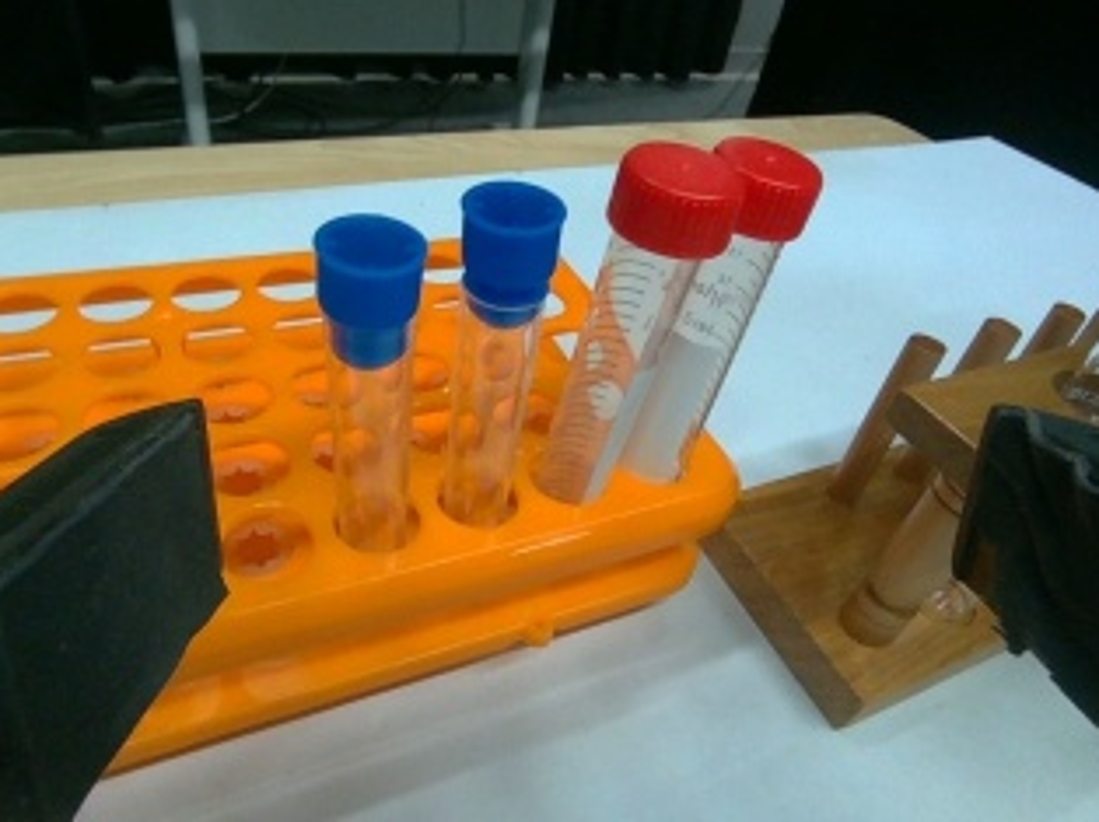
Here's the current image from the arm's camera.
(1) From the viewpoint of someone facing the lens, which side is the red cap at (677, 187) on when compared to the blue-capped tube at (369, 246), right or left?
Solution: left
(2) If the red cap at (677, 187) were pushed toward the left edge of the photo, would it get horizontally farther from the blue-capped tube?
Solution: no
